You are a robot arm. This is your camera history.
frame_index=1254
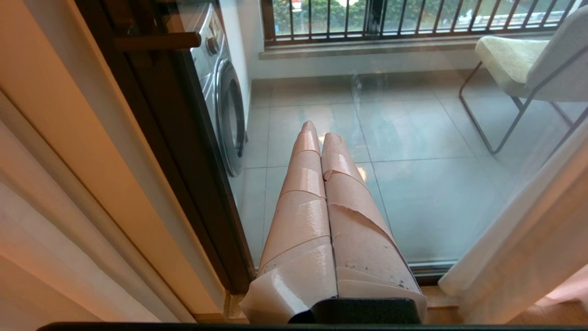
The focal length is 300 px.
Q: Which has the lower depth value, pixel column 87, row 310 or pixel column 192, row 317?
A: Weighing pixel column 87, row 310 against pixel column 192, row 317 for camera distance, the nearer is pixel column 87, row 310.
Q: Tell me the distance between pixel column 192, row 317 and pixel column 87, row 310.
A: A straight line from pixel column 192, row 317 to pixel column 87, row 310 would be 0.450 m long.
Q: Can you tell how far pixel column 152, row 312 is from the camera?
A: Looking through the camera, pixel column 152, row 312 is about 0.771 m away.
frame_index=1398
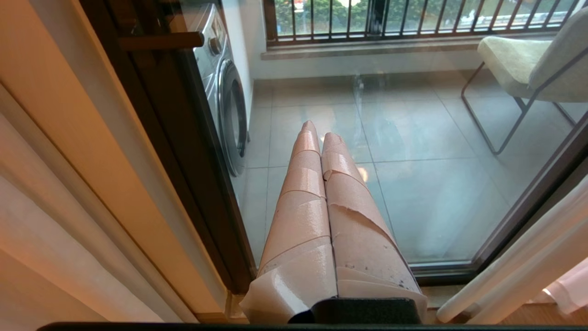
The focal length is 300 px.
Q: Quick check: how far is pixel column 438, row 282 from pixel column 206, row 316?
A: The distance from pixel column 438, row 282 to pixel column 206, row 316 is 0.780 m.
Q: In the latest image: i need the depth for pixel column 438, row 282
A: The distance from the camera to pixel column 438, row 282 is 0.953 m.
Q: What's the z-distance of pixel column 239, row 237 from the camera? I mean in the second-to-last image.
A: The z-distance from the camera to pixel column 239, row 237 is 0.981 m.
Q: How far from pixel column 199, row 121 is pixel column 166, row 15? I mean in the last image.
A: Taking depth into account, pixel column 166, row 15 and pixel column 199, row 121 are 0.224 m apart.
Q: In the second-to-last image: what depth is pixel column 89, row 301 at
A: Pixel column 89, row 301 is at a depth of 0.586 m.
